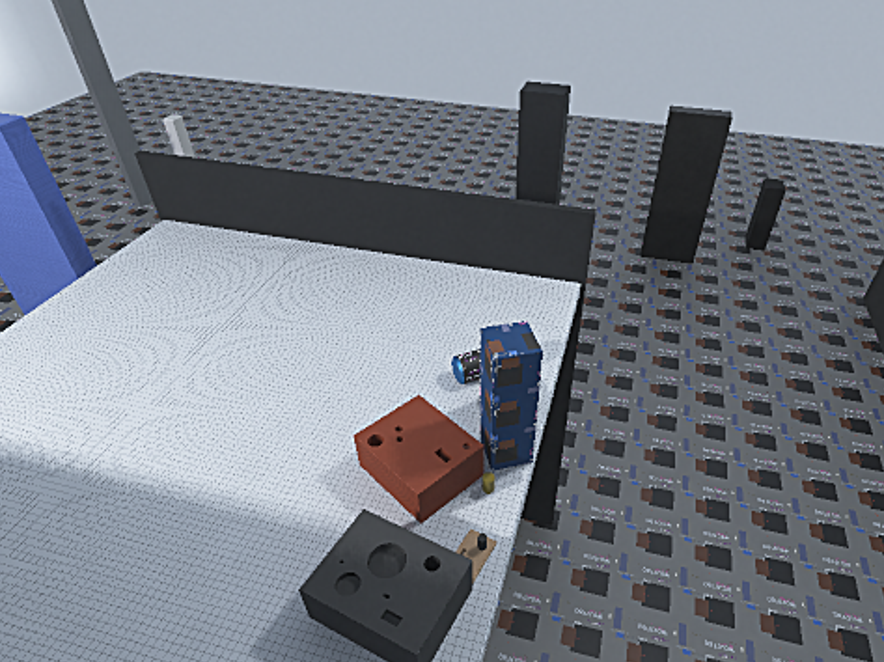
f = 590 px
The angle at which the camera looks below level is 38 degrees.
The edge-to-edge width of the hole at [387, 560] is 4.8 cm.
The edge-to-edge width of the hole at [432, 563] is 2.1 cm.
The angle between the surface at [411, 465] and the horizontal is 0 degrees.
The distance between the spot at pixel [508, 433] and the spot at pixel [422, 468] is 13.5 cm.
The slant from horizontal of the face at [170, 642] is 0 degrees.
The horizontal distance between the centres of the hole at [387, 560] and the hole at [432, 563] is 5.6 cm.
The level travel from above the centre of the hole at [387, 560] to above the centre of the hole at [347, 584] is 5.3 cm.
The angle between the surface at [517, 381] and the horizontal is 90 degrees.
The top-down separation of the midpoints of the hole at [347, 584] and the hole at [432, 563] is 10.2 cm.
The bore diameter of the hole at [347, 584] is 3.0 cm.
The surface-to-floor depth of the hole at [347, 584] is 0.9 cm.
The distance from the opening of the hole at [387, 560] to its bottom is 1.2 cm.
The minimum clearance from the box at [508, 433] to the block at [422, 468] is 1.3 cm.
